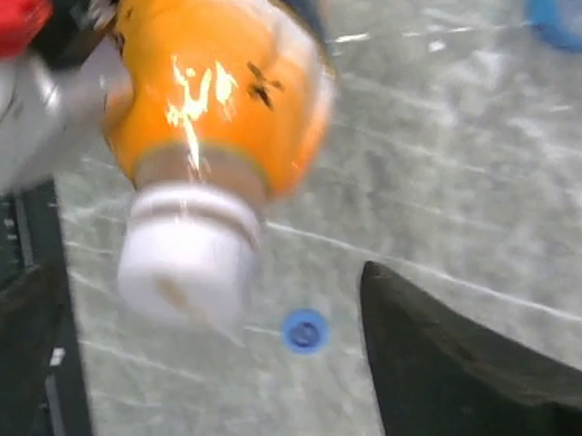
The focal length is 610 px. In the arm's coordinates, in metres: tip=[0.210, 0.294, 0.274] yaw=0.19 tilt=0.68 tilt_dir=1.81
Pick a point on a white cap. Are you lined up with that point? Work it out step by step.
White cap: pixel (188, 266)
Going straight down, the gripper lands at: (207, 276)
Error right in the picture ≈ -0.002 m
Error up in the picture ≈ 0.011 m
Picture right, in the arm's axes = (cos(yaw), sin(yaw)) = (cos(0.19), sin(0.19)) = (0.982, 0.189)
Picture up, in the arm's axes = (-sin(yaw), cos(yaw)) = (-0.189, 0.982)
Move = error right × picture right + error up × picture up = -0.002 × (0.982, 0.189) + 0.011 × (-0.189, 0.982) = (-0.004, 0.010) m
Goal = tip + move = (0.210, 0.294) + (-0.004, 0.010) = (0.206, 0.304) m
Distance to move = √((-0.004)² + 0.010²) = 0.011 m
Lined up (within 0.02 m)? 0.011 < 0.02, so yes
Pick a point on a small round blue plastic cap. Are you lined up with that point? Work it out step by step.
Small round blue plastic cap: pixel (304, 328)
Going straight down, the gripper lands at: (207, 276)
Error right in the picture ≈ 0.046 m
Error up in the picture ≈ -0.123 m
Picture right, in the arm's axes = (cos(yaw), sin(yaw)) = (cos(0.19), sin(0.19)) = (0.982, 0.189)
Picture up, in the arm's axes = (-sin(yaw), cos(yaw)) = (-0.189, 0.982)
Move = error right × picture right + error up × picture up = 0.046 × (0.982, 0.189) + (-0.123) × (-0.189, 0.982) = (0.068, -0.112) m
Goal = tip + move = (0.210, 0.294) + (0.068, -0.112) = (0.278, 0.182) m
Distance to move = √(0.068² + (-0.112)²) = 0.131 m
Lined up (within 0.02 m)? 0.131 ≥ 0.02, so no
